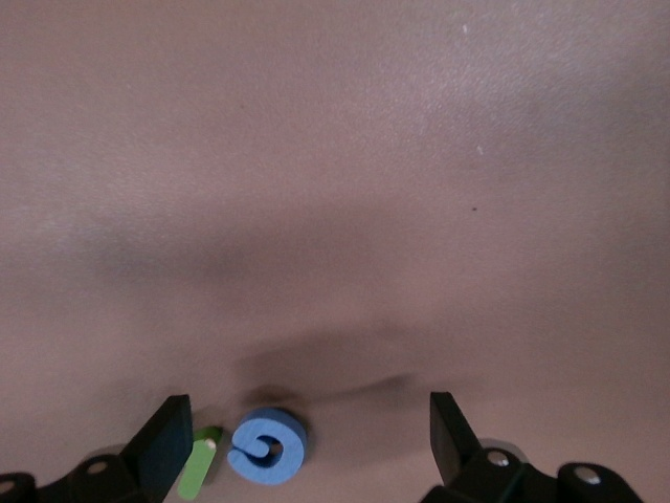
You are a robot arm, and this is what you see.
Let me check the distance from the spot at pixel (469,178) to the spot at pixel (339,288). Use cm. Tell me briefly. Going straight from the spot at pixel (469,178) to the spot at pixel (339,288) covers 6.5 centimetres.
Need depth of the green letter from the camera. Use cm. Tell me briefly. The green letter has a depth from the camera of 17.2 centimetres.
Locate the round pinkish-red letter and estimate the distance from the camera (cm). I can't tell, because I don't see any round pinkish-red letter.
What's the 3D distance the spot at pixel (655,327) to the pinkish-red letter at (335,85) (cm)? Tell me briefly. I'd need a view that shows the pinkish-red letter, and this one doesn't.
